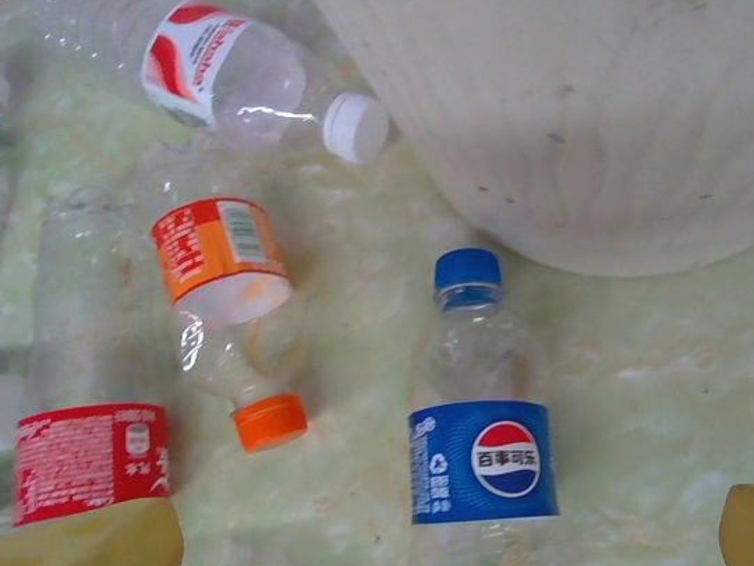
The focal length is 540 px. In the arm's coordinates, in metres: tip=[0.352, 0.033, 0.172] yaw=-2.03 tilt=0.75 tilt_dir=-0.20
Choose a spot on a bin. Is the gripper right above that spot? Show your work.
Bin: pixel (616, 110)
Going straight down, the gripper lands at: (516, 491)
Gap right in the image ≈ 0.037 m
Gap up in the image ≈ 0.079 m
Image right, in the arm's axes = (cos(yaw), sin(yaw)) = (cos(-2.03), sin(-2.03)) = (-0.443, -0.896)
Image up, in the arm's axes = (-sin(yaw), cos(yaw)) = (0.896, -0.443)
Move = gap right × image right + gap up × image up = 0.037 × (-0.443, -0.896) + 0.079 × (0.896, -0.443) = (0.054, -0.068) m
New position = tip + move = (0.352, 0.033) + (0.054, -0.068) = (0.406, -0.035) m
Length of the move = √(0.054² + (-0.068)²) = 0.087 m
Lined up (within 0.02 m)? 0.087 ≥ 0.02, so no
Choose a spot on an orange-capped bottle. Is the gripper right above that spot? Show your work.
Orange-capped bottle: pixel (227, 269)
Going straight down, the gripper lands at: (516, 491)
Gap right in the image ≈ -0.120 m
Gap up in the image ≈ 0.094 m
Image right, in the arm's axes = (cos(yaw), sin(yaw)) = (cos(-2.03), sin(-2.03)) = (-0.443, -0.896)
Image up, in the arm's axes = (-sin(yaw), cos(yaw)) = (0.896, -0.443)
Move = gap right × image right + gap up × image up = -0.120 × (-0.443, -0.896) + 0.094 × (0.896, -0.443) = (0.137, 0.066) m
New position = tip + move = (0.352, 0.033) + (0.137, 0.066) = (0.489, 0.099) m
Length of the move = √(0.137² + 0.066²) = 0.152 m
Lined up (within 0.02 m)? 0.152 ≥ 0.02, so no
